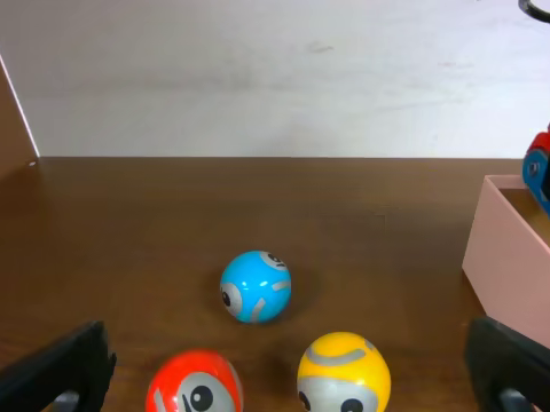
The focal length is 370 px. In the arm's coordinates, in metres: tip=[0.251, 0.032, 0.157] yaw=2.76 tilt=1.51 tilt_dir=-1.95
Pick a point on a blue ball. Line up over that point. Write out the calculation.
Blue ball: at (257, 278)
Spot straight below the gripper: below the image
Offset right in the image ≈ -0.031 m
Offset up in the image ≈ 0.161 m
Image right, in the arm's axes = (cos(yaw), sin(yaw)) = (cos(2.76), sin(2.76)) = (-0.928, 0.372)
Image up, in the arm's axes = (-sin(yaw), cos(yaw)) = (-0.372, -0.928)
Move = offset right × image right + offset up × image up = -0.031 × (-0.928, 0.372) + 0.161 × (-0.372, -0.928) = (-0.031, -0.161) m
Goal = tip + move = (0.251, 0.032) + (-0.031, -0.161) = (0.220, -0.129) m
Length of the move = √((-0.031)² + (-0.161)²) = 0.164 m
Lined up before moving (within 0.02 m)? 0.164 ≥ 0.02, so no
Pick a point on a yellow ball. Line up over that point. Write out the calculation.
Yellow ball: at (343, 378)
Spot straight below the gripper: below the image
Offset right in the image ≈ 0.027 m
Offset up in the image ≈ 0.070 m
Image right, in the arm's axes = (cos(yaw), sin(yaw)) = (cos(2.76), sin(2.76)) = (-0.928, 0.372)
Image up, in the arm's axes = (-sin(yaw), cos(yaw)) = (-0.372, -0.928)
Move = offset right × image right + offset up × image up = 0.027 × (-0.928, 0.372) + 0.070 × (-0.372, -0.928) = (-0.051, -0.055) m
Goal = tip + move = (0.251, 0.032) + (-0.051, -0.055) = (0.200, -0.023) m
Length of the move = √((-0.051)² + (-0.055)²) = 0.075 m
Lined up before moving (within 0.02 m)? 0.075 ≥ 0.02, so no
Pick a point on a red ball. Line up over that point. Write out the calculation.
Red ball: at (195, 383)
Spot straight below the gripper: below the image
Offset right in the image ≈ -0.057 m
Offset up in the image ≈ 0.065 m
Image right, in the arm's axes = (cos(yaw), sin(yaw)) = (cos(2.76), sin(2.76)) = (-0.928, 0.372)
Image up, in the arm's axes = (-sin(yaw), cos(yaw)) = (-0.372, -0.928)
Move = offset right × image right + offset up × image up = -0.057 × (-0.928, 0.372) + 0.065 × (-0.372, -0.928) = (0.029, -0.082) m
Goal = tip + move = (0.251, 0.032) + (0.029, -0.082) = (0.280, -0.050) m
Length of the move = √(0.029² + (-0.082)²) = 0.087 m
Lined up before moving (within 0.02 m)? 0.087 ≥ 0.02, so no
